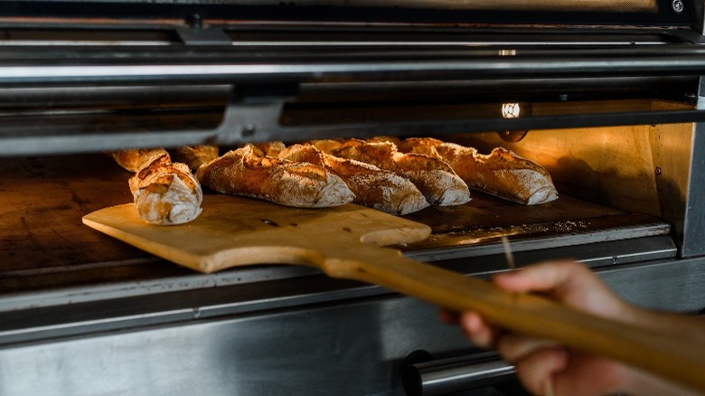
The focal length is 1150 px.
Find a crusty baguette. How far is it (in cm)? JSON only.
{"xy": [490, 170], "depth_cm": 177.8}
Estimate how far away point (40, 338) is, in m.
1.313
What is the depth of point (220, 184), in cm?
169.6
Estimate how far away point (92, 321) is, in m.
1.329
